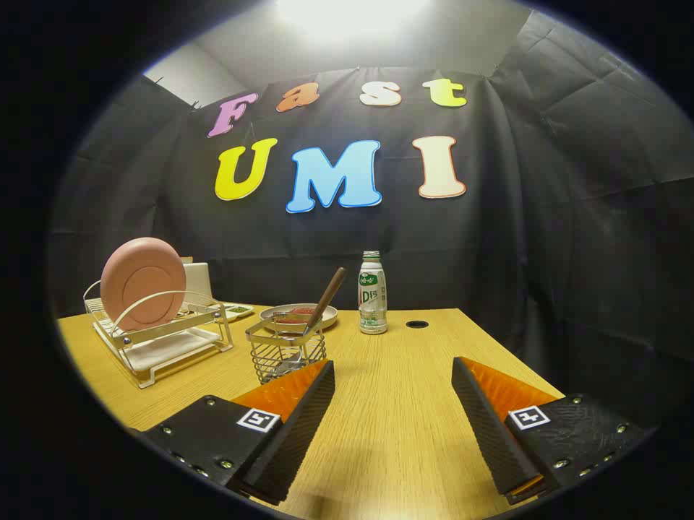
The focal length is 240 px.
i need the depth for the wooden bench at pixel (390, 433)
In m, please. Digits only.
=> 0.165
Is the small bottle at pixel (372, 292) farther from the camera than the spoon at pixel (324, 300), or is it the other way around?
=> small bottle
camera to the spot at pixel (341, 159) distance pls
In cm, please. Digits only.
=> 79.9
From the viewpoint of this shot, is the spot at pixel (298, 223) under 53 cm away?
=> No.
